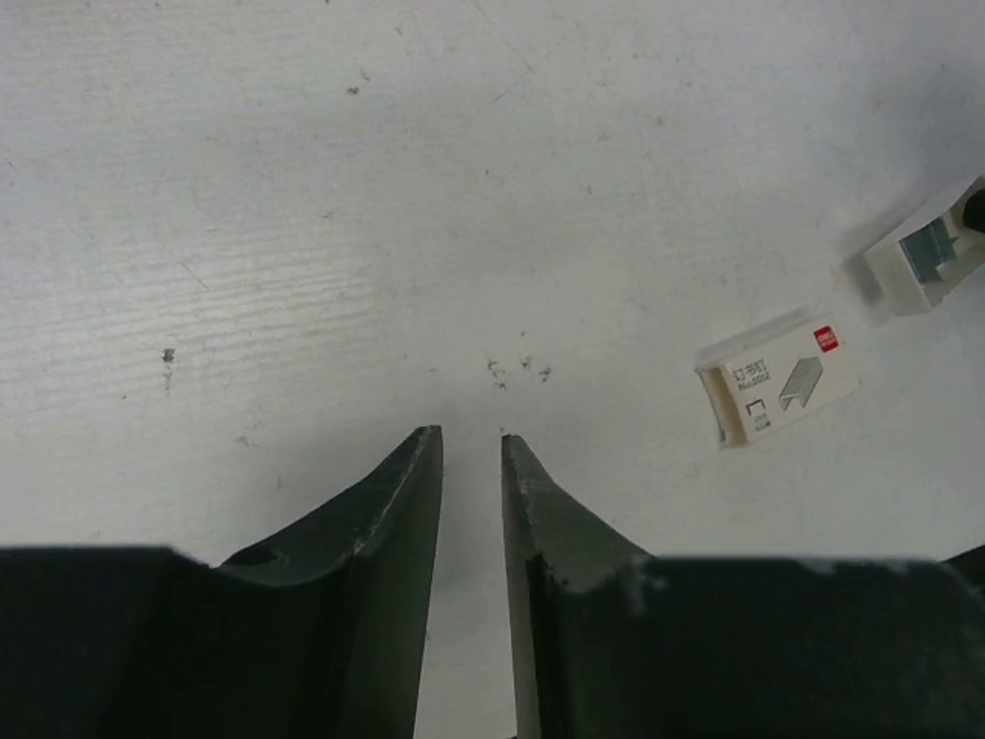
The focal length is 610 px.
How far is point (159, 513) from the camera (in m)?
0.168
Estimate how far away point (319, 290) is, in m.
0.182
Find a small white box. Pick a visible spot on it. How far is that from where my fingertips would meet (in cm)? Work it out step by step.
Where the fingertips would meet: at (469, 446), depth: about 14.9 cm
Small white box: at (771, 376), depth: about 20.9 cm
Ahead = object depth - fingertip depth = 20.9 - 14.9 = 6.0 cm
Right of the fingertips: about 10.3 cm
Down from the fingertips: about -1.7 cm
Total distance = sqrt(ahead^2 + right^2 + down^2) = sqrt(6.0^2 + 10.3^2 + (-1.7)^2) = 12.0 cm
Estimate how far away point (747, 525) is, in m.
0.225
